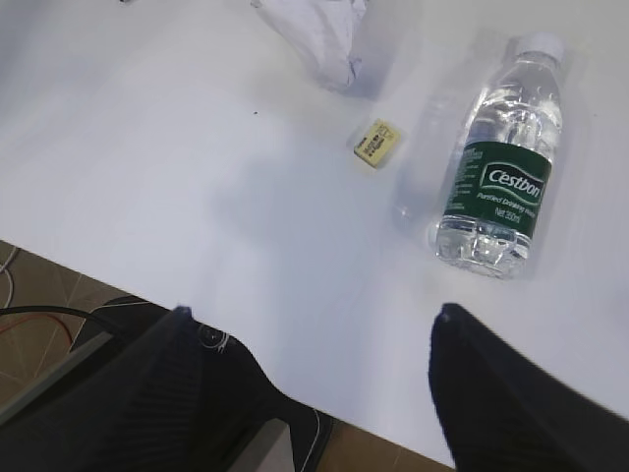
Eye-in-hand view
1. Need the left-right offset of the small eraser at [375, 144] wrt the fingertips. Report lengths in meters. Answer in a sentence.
The lateral move that lines the hand up with the small eraser at [375, 144] is 0.054 m right.
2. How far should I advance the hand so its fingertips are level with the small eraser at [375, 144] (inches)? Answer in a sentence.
Moving straight along its axis, the tool tip reaches the level of the small eraser at [375, 144] after 10.3 in.
